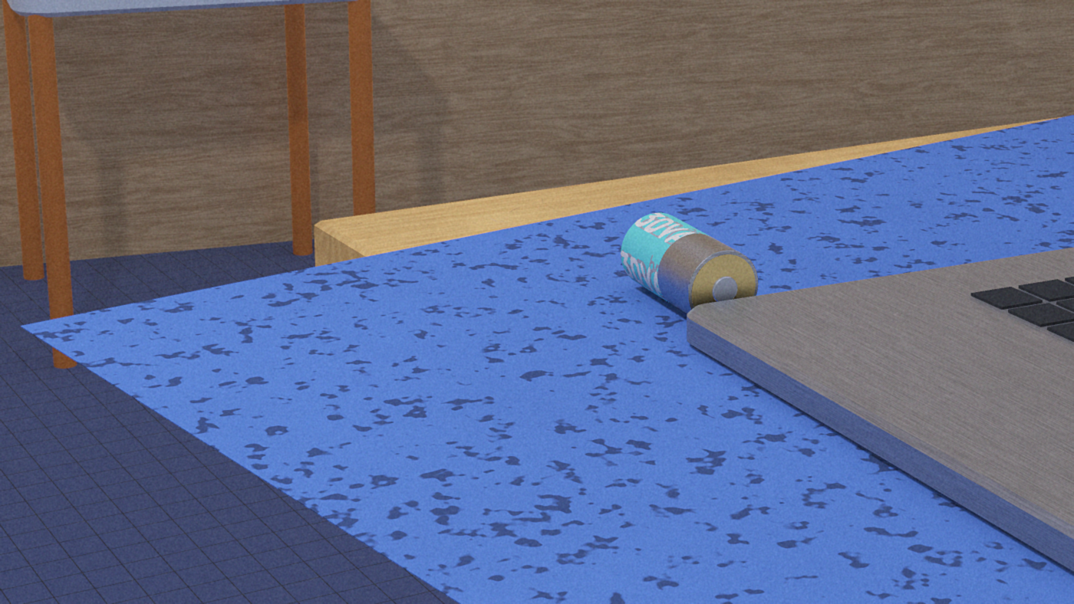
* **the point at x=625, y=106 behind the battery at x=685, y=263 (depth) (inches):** 98.1
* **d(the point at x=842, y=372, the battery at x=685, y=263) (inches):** 3.5
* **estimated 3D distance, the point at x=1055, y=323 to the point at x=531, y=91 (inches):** 98.1
